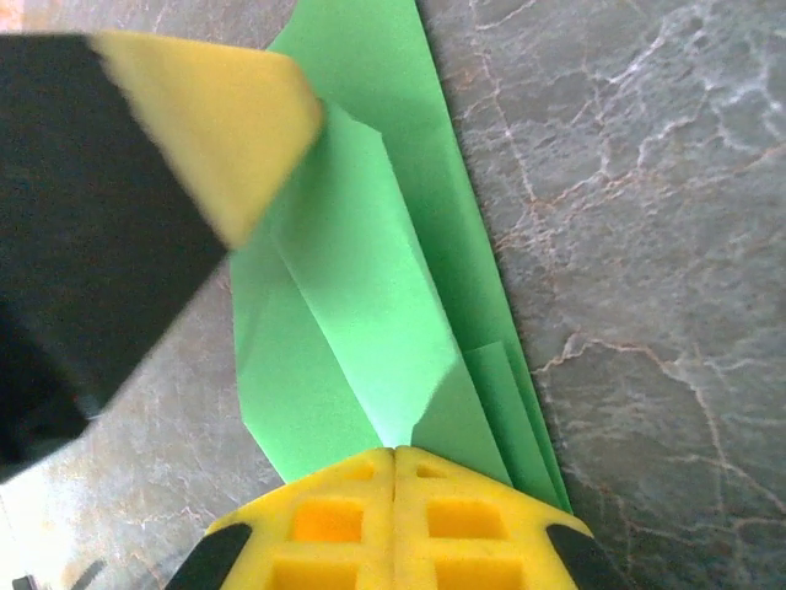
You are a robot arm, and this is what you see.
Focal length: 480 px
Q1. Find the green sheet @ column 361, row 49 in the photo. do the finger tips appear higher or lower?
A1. lower

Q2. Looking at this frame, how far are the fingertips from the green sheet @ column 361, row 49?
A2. 3.6 inches

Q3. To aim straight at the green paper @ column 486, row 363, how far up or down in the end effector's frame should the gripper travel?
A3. 0.9 inches up

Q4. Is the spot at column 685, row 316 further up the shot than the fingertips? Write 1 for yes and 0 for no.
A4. 1

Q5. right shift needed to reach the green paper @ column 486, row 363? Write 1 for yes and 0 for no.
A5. 1

